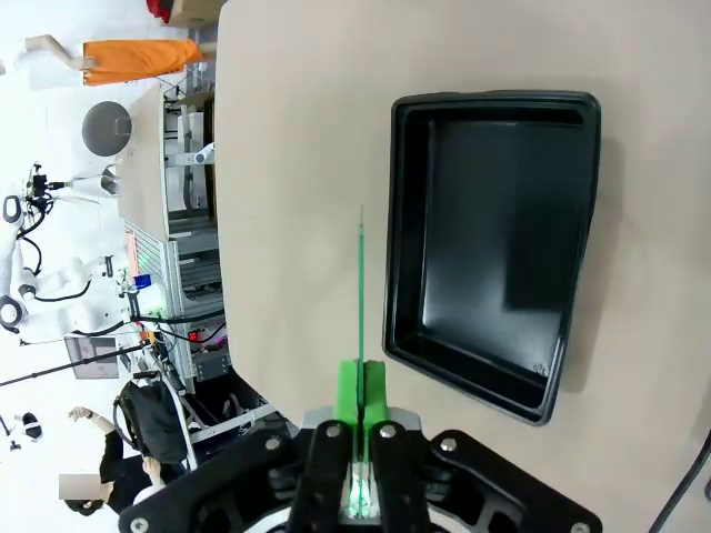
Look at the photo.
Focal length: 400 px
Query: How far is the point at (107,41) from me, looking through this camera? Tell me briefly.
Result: Close to 158.0 cm.
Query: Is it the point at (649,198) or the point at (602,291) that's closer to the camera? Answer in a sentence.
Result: The point at (649,198) is the nearer one.
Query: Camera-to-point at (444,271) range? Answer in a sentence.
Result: It's 28.6 cm away.
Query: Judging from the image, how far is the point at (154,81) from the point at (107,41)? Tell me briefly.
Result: Approximately 95.4 cm.
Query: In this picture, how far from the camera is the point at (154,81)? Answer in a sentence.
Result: It's roughly 249.5 cm from the lens.
